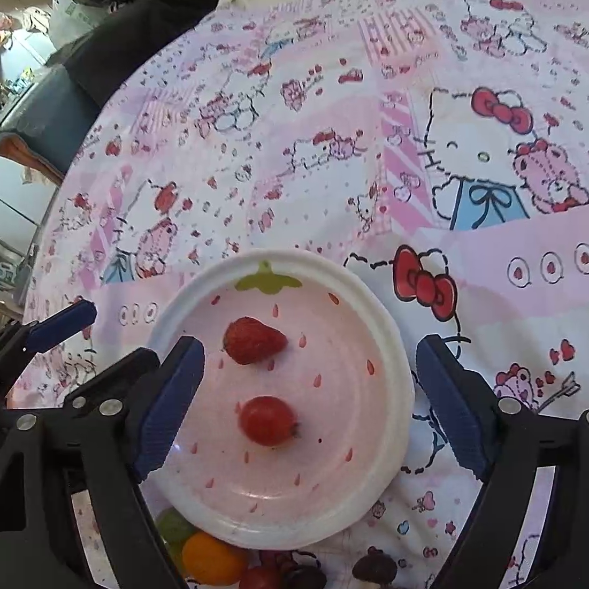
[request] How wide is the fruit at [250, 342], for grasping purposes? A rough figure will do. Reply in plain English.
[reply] I'd put it at 4 cm.
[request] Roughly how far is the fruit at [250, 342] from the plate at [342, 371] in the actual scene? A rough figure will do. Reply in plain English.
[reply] I get 6 cm.
